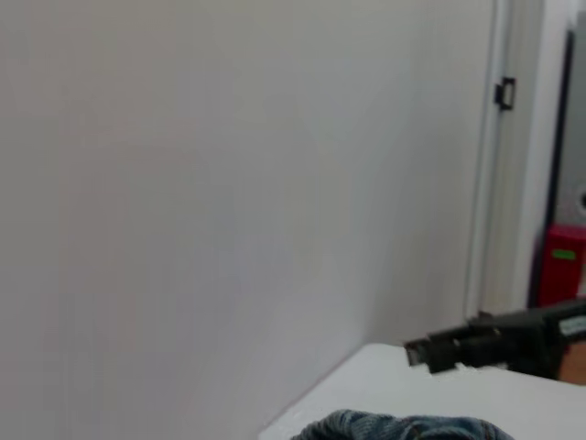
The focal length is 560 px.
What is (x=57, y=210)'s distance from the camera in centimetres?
34.9

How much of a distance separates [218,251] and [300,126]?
0.577 ft

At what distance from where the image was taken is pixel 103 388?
39.4 cm

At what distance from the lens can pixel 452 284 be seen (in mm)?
1216

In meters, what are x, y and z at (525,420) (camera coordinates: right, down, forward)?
(0.276, 0.229, 0.654)

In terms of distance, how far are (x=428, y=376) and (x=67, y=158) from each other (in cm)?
58.3

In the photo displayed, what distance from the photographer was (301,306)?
0.645m

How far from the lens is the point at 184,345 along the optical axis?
0.464 meters

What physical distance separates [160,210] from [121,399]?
141 millimetres

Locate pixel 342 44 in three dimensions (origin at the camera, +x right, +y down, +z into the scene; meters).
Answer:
(0.065, -0.205, 0.644)

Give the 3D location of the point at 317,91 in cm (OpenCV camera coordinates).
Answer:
(3.4, -14.4, 61.1)

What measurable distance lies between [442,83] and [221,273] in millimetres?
641

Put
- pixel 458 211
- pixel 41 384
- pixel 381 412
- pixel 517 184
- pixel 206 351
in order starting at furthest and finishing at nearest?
pixel 517 184, pixel 458 211, pixel 381 412, pixel 206 351, pixel 41 384

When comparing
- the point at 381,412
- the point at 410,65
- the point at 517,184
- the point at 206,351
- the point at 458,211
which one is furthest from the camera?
the point at 517,184

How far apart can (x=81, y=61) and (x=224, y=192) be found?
178 mm

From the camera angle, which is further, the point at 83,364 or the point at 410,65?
the point at 410,65

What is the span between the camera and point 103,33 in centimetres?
35.7

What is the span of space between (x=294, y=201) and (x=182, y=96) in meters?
0.205

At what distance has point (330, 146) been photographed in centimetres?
65.5

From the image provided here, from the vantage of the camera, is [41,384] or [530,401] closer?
[41,384]

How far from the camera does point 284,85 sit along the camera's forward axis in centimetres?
55.2

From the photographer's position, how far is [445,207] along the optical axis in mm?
1091

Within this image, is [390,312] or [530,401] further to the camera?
[390,312]
